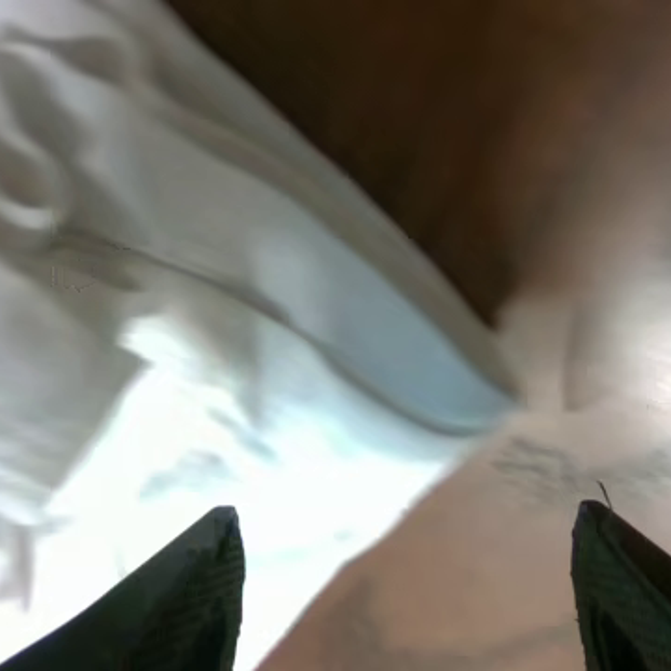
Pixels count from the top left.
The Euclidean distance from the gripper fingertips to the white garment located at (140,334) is 6 cm.
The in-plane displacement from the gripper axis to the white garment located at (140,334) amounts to 5 cm to the left and 3 cm up.
